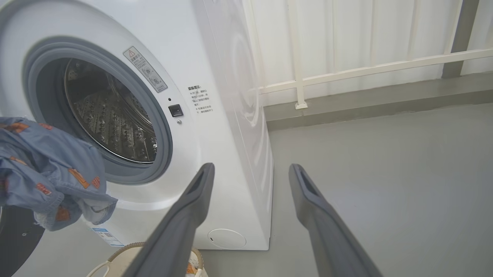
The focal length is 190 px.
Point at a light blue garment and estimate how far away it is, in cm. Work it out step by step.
Pixel: (52, 166)
Endpoints: (58, 129), (58, 229)
Size in the image = 229 - 129 = 100 px
Real size: about 15.5 cm
Distance from the camera = focal length * real size / size in the image = 190 * 15.5 / 100 = 29.4 cm
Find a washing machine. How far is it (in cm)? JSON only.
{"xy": [127, 71], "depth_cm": 31.8}
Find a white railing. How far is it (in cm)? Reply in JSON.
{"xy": [449, 57], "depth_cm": 94.5}
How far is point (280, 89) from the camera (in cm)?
117.8
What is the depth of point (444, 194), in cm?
55.3
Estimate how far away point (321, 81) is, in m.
1.12
